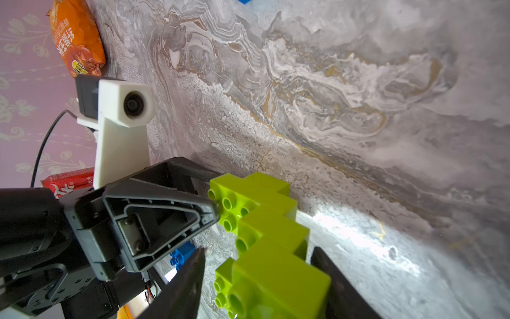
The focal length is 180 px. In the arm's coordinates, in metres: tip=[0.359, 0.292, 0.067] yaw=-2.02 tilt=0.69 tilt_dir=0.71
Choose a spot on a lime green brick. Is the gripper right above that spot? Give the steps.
Lime green brick: pixel (261, 224)
Spot straight below the gripper: (299, 214)
Gap right in the image ≈ 0.000 m
Gap up in the image ≈ 0.017 m (as if seen from straight overhead; perspective puts the point's pixel below the landing spot)
Image right, in the arm's axes = (cos(yaw), sin(yaw)) = (cos(-2.02), sin(-2.02)) = (-0.434, -0.901)
Image up, in the arm's axes = (-sin(yaw), cos(yaw)) = (0.901, -0.434)
Move = gap right × image right + gap up × image up = 0.000 × (-0.434, -0.901) + 0.017 × (0.901, -0.434) = (0.015, -0.007) m
Goal = tip + move = (0.359, 0.292) + (0.015, -0.007) = (0.374, 0.285) m
Distance to move = √(0.015² + (-0.007)²) = 0.017 m
Lined up (within 0.02 m)? 0.017 < 0.02, so yes
